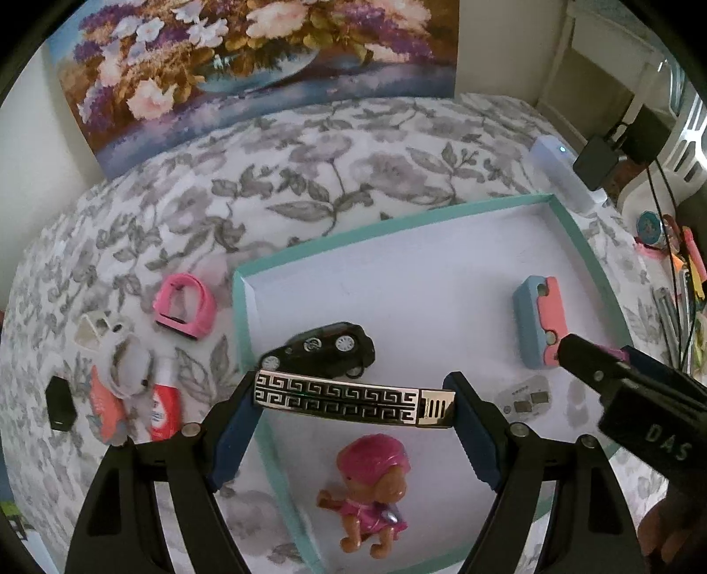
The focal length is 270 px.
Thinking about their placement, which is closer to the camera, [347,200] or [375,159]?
[347,200]

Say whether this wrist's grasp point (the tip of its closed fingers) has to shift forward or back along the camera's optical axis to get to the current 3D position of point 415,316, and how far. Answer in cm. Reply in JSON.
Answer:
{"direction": "forward", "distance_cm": 5.4}

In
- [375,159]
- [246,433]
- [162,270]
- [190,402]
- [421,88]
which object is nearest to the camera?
[246,433]

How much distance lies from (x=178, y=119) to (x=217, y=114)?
0.063 meters

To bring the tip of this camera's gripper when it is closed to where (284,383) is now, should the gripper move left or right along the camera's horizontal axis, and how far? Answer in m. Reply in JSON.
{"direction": "left", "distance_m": 0.026}

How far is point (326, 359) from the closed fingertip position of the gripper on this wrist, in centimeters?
2.5

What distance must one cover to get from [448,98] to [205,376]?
46.7cm

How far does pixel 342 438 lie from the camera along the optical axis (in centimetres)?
15.8

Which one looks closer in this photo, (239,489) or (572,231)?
(239,489)

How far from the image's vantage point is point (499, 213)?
203 millimetres

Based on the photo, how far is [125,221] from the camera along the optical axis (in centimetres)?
24.6

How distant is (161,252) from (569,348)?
1.101 ft

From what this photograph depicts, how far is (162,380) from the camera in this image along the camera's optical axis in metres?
0.160

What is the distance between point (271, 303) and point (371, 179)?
0.483 ft

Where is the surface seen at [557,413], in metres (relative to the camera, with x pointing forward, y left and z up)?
(0.151, -0.157, -0.084)

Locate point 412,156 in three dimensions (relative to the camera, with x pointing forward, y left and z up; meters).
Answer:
(0.249, -0.062, 0.153)

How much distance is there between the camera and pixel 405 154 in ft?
0.823

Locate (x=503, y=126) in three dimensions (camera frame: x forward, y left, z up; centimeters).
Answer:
(28.2, -21.7, 25.4)

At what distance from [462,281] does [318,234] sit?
0.391ft

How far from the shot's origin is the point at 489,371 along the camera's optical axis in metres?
0.168

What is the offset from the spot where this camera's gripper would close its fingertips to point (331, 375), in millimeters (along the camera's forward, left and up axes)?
(34, 13, -10)

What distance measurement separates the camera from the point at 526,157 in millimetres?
254

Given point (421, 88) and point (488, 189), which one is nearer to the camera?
point (488, 189)

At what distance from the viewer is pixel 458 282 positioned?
0.192 m

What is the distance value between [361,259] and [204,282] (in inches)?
5.20

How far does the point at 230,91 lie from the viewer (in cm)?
25.6

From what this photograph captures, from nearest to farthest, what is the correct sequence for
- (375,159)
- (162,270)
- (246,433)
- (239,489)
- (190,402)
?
(246,433) < (239,489) < (190,402) < (162,270) < (375,159)
